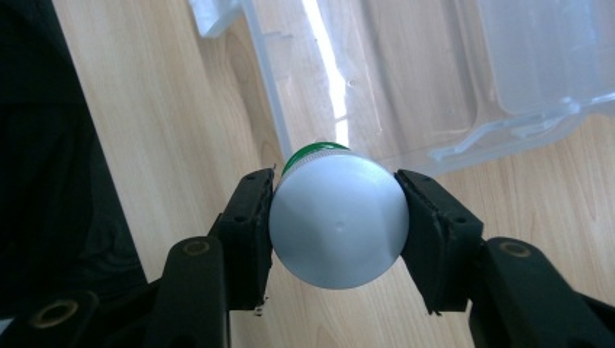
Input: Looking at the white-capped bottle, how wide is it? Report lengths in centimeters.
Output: 4.0 centimetres.
